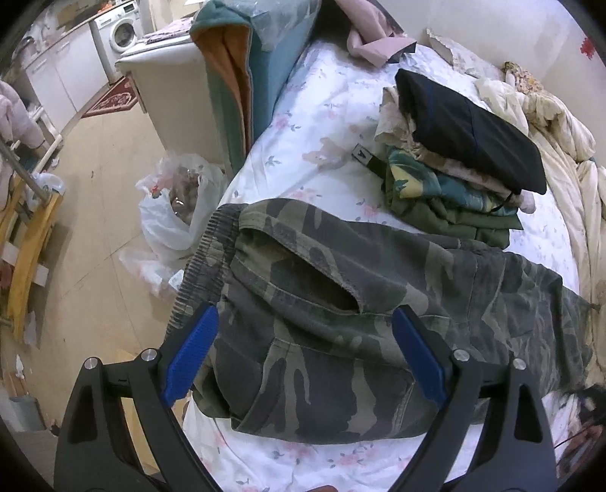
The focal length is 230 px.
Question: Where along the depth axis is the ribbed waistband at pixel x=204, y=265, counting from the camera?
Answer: The camera is 194 millimetres from the ribbed waistband at pixel x=204, y=265.

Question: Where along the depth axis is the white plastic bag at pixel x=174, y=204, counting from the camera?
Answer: The camera is 578 millimetres from the white plastic bag at pixel x=174, y=204.

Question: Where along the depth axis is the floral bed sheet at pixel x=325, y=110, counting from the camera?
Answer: The camera is 325 millimetres from the floral bed sheet at pixel x=325, y=110.

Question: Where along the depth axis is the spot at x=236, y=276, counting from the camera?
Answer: The camera is 190 millimetres from the spot at x=236, y=276.

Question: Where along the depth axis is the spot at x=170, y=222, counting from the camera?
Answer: The camera is 566 millimetres from the spot at x=170, y=222.

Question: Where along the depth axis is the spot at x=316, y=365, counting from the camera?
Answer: The camera is 174 millimetres from the spot at x=316, y=365.

